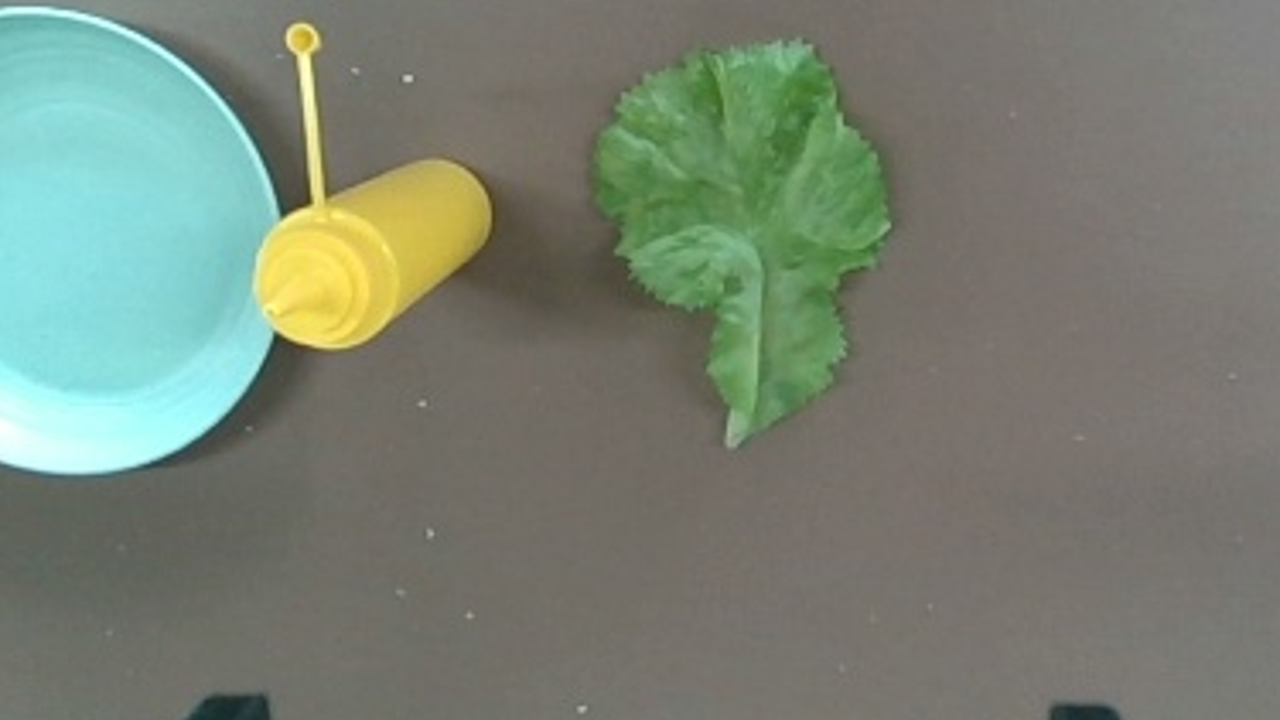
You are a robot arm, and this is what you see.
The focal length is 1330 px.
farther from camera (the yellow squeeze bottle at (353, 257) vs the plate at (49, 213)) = plate
